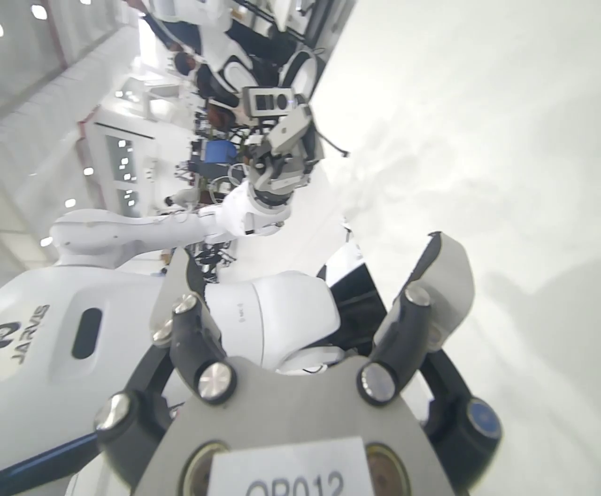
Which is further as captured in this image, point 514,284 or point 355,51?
point 355,51

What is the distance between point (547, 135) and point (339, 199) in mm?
295

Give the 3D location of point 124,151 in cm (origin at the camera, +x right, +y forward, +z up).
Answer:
(-366.1, 398.0, 154.6)

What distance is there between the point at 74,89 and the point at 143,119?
93.8 centimetres

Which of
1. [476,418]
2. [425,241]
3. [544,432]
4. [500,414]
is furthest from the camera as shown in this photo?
[425,241]

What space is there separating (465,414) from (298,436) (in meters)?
0.052

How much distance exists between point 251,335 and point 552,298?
1.321 feet

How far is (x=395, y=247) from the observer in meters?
0.300

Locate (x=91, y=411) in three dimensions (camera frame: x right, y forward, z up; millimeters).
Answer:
(-272, 250, -217)

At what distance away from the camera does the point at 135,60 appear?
12.160 feet

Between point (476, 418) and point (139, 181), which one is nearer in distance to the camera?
point (476, 418)

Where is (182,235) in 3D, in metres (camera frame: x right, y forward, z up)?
(-0.337, 0.523, -0.007)

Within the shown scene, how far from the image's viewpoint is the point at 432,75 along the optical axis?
0.265m

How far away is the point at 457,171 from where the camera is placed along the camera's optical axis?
0.234m

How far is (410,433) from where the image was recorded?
0.171 feet

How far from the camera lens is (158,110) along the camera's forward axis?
12.971 ft

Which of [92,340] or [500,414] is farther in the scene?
[92,340]

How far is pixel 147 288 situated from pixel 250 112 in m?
0.346

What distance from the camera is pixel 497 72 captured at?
0.206 meters

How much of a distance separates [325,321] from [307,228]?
4.259 feet

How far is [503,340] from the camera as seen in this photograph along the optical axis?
0.186 meters

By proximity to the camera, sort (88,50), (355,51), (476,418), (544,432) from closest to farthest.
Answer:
(476,418) → (544,432) → (355,51) → (88,50)

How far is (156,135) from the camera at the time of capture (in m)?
4.083
